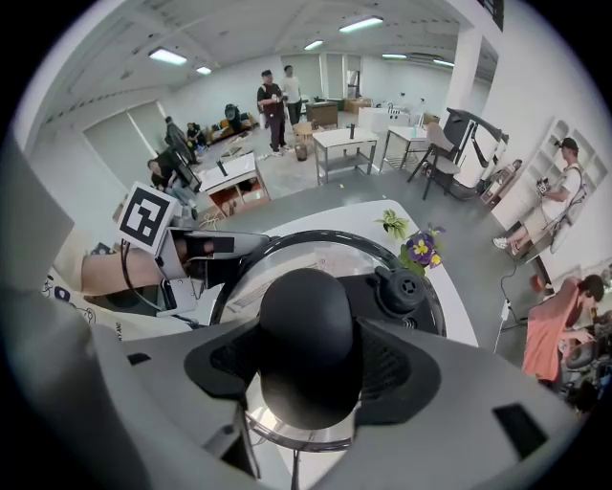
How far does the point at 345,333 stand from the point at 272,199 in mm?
2275

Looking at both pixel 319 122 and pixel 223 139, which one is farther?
pixel 223 139

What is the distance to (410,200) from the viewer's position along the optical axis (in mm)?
1471

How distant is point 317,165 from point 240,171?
1056 millimetres

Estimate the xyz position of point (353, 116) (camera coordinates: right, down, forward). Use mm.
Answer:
(1638, -5065, 4331)

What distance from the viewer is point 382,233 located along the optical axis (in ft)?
1.393

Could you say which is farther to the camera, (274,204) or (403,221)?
(274,204)

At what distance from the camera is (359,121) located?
11.589ft

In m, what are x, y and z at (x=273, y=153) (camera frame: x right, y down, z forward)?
(-0.864, -2.139, 2.906)

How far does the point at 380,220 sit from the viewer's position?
38.5 centimetres

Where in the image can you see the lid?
(320, 256)

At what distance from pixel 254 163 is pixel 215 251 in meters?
1.556

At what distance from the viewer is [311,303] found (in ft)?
0.252

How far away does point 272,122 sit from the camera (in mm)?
2313

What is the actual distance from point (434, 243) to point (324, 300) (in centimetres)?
29.2

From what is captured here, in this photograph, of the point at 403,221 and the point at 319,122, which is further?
the point at 319,122

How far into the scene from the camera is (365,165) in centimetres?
200.8

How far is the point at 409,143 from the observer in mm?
1447
